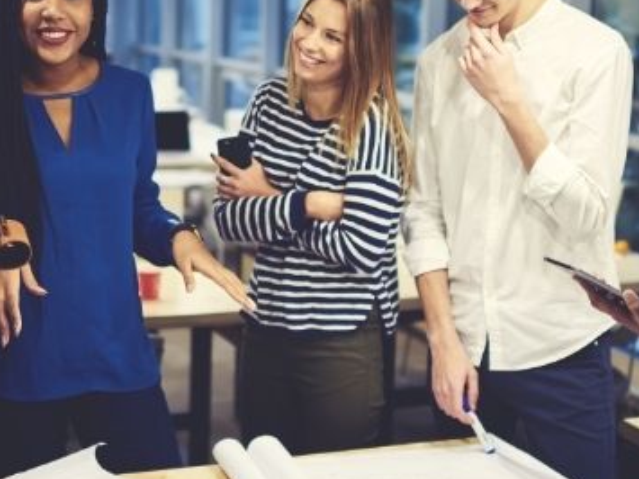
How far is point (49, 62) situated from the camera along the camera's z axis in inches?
99.9

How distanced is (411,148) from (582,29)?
479 millimetres

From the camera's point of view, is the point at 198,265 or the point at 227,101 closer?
the point at 198,265

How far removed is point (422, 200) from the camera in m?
2.77

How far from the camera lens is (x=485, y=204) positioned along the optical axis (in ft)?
8.63

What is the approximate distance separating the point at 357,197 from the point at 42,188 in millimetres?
678

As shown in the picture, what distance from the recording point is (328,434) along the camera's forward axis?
2.79 meters

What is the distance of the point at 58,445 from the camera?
2.57m

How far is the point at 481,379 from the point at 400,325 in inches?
103

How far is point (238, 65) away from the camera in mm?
10962

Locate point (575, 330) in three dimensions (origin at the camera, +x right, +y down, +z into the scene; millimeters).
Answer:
(515, 183, 2580)

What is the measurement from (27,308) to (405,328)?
3.18 meters

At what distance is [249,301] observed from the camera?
8.72 feet

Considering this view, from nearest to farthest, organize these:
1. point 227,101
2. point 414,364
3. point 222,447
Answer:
point 222,447 < point 414,364 < point 227,101

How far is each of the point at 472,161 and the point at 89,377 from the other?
91 cm

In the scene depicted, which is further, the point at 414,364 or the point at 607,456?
the point at 414,364

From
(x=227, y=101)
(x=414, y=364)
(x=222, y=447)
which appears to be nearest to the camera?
(x=222, y=447)

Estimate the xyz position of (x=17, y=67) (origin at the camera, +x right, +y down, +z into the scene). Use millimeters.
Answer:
(-614, -349, 2516)

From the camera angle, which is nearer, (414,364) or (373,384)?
(373,384)

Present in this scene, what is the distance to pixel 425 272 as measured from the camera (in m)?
2.71

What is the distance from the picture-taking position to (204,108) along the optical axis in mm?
11849

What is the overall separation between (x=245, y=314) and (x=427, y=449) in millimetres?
543

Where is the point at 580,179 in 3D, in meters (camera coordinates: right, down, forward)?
(0.50, -0.12, 2.44)
